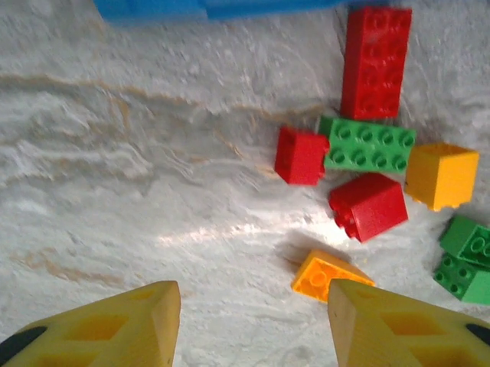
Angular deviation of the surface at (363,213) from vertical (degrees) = 87
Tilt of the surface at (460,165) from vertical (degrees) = 89
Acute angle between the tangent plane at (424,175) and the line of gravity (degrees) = 2
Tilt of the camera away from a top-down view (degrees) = 22
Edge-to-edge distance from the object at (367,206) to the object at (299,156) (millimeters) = 30
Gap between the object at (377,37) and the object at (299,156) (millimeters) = 23
